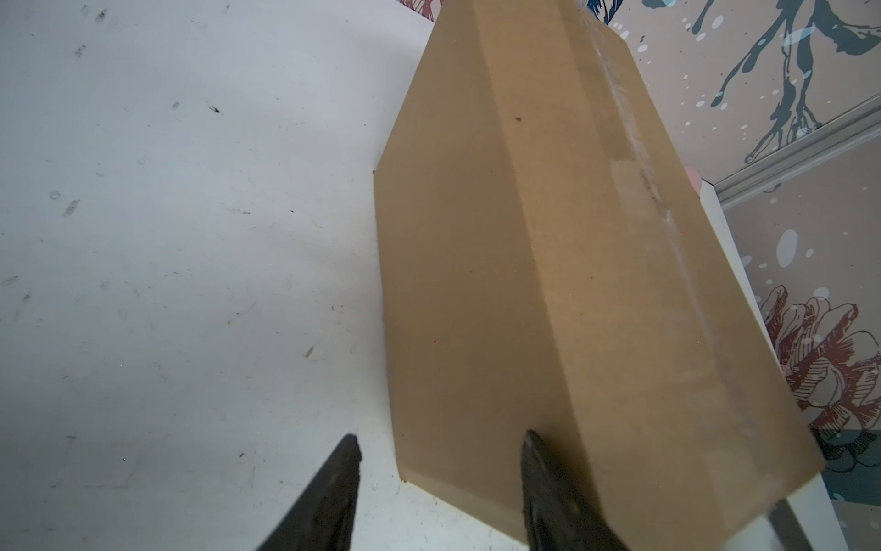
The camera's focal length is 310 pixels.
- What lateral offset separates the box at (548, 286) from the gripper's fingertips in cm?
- Roughly 3.5 cm to the right for the box at (548, 286).
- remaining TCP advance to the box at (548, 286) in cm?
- Approx. 2.2 cm.
